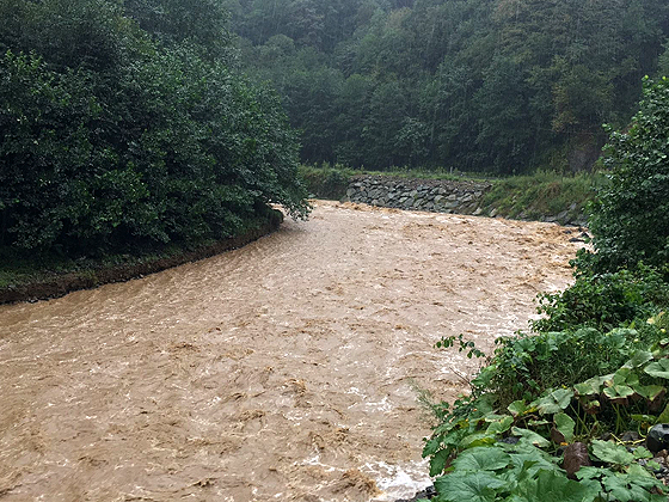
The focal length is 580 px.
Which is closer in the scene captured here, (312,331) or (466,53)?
(312,331)

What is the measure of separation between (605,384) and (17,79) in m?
11.4

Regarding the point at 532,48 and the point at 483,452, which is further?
the point at 532,48

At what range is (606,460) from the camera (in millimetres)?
2738

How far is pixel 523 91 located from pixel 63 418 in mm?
40161

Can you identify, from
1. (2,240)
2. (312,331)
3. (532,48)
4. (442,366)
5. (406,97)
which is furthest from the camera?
(406,97)

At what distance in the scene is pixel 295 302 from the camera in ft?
36.0

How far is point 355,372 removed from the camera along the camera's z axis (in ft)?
24.7

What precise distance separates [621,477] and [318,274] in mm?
11197

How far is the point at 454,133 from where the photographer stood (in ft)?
145

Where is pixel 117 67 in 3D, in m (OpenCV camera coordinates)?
(-5.06, -4.29, 13.72)

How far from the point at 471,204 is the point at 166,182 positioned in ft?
66.0

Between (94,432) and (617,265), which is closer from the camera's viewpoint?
(94,432)

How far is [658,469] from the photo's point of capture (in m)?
2.77

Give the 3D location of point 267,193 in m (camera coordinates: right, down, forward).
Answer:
(-2.14, -1.84, 18.49)

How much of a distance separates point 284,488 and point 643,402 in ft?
9.58

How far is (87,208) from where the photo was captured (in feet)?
38.1

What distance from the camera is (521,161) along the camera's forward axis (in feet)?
135

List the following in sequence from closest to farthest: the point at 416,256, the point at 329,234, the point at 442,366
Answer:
the point at 442,366 < the point at 416,256 < the point at 329,234

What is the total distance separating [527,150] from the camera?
4118cm

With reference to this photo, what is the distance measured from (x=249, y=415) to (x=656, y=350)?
411 centimetres

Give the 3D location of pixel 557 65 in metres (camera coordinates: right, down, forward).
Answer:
(15.05, -12.54, 38.73)

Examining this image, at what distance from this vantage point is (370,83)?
51.0m
